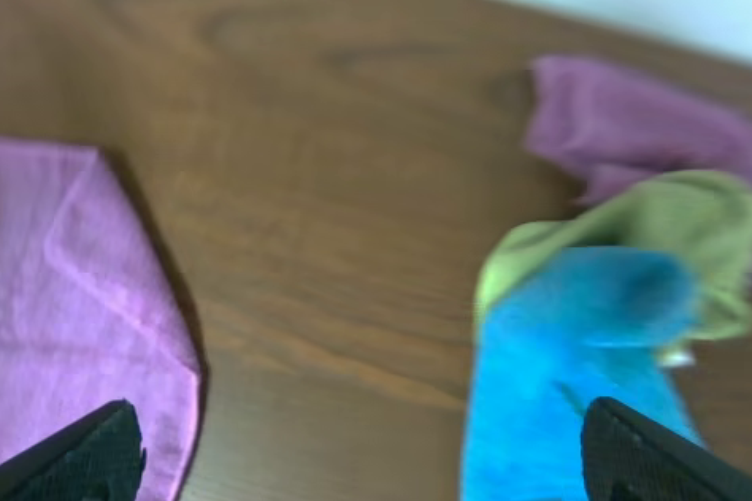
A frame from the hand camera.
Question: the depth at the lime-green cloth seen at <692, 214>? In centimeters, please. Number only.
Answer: 32.7

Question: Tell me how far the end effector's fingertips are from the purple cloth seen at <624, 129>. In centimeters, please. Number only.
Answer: 36.2

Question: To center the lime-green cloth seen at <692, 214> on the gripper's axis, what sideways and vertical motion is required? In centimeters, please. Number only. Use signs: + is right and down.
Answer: 21.5, 4.3

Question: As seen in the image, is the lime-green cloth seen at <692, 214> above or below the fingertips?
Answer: above

